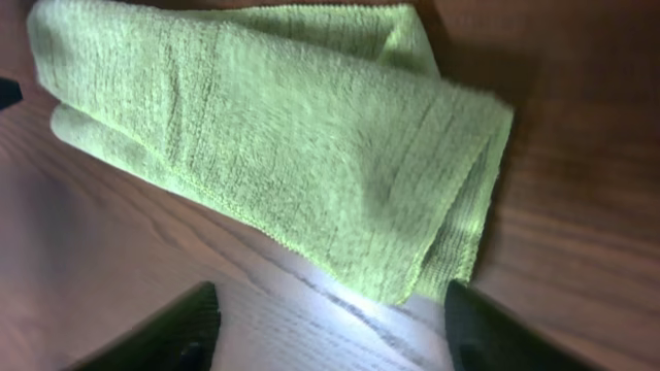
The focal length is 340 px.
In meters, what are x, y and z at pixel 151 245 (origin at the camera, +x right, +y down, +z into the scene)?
(-0.131, 0.046, 0.247)

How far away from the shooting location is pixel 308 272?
17.8 cm

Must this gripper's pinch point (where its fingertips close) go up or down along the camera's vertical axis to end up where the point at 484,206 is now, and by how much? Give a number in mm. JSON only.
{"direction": "up", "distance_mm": 27}

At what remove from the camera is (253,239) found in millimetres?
194

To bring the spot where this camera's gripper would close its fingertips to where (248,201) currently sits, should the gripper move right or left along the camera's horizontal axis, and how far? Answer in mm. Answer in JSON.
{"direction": "left", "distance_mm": 40}

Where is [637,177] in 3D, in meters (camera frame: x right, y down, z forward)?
(0.100, -0.002, 0.106)

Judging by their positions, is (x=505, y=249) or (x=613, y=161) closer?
(x=613, y=161)

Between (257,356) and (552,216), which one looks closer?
(552,216)

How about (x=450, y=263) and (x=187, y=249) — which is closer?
(x=450, y=263)

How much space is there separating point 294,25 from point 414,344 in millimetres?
160

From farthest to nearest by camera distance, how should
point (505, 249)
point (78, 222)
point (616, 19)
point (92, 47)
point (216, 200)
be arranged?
1. point (78, 222)
2. point (92, 47)
3. point (216, 200)
4. point (505, 249)
5. point (616, 19)

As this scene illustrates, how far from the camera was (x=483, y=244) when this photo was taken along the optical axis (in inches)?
5.23

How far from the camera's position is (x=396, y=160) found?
0.384 ft

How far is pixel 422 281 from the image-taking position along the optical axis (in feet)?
0.451

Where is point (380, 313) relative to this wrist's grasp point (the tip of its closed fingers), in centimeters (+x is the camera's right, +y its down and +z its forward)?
(2.6, 2.8, 6.6)

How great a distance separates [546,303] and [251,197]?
0.134m

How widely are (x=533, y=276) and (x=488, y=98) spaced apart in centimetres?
7.1

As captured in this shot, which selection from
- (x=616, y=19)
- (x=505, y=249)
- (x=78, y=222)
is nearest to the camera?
(x=616, y=19)

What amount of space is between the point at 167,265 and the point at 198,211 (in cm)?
5.9

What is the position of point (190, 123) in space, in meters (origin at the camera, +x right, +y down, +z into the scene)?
(-0.073, -0.032, 0.178)

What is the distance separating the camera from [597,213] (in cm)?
11.3

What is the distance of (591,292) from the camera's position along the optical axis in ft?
0.384

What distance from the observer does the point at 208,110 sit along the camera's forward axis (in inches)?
6.66

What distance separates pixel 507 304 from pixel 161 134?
19.1cm

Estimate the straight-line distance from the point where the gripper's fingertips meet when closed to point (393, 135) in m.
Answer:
0.061

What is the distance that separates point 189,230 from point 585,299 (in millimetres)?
212

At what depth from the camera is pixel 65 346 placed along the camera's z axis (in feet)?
1.178
